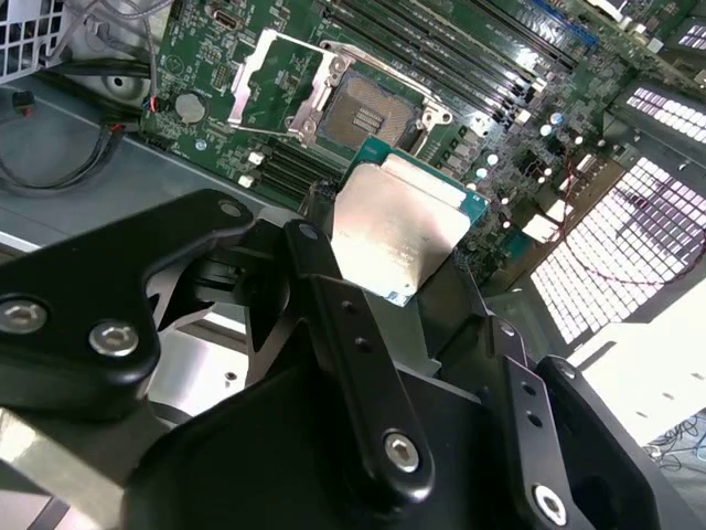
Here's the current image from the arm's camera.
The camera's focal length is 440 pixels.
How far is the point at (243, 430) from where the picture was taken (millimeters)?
62
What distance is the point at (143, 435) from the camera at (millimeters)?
61
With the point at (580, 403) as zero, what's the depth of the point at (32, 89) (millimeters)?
197
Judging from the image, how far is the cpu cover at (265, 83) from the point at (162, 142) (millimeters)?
89
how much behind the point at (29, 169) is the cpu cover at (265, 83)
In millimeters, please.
56
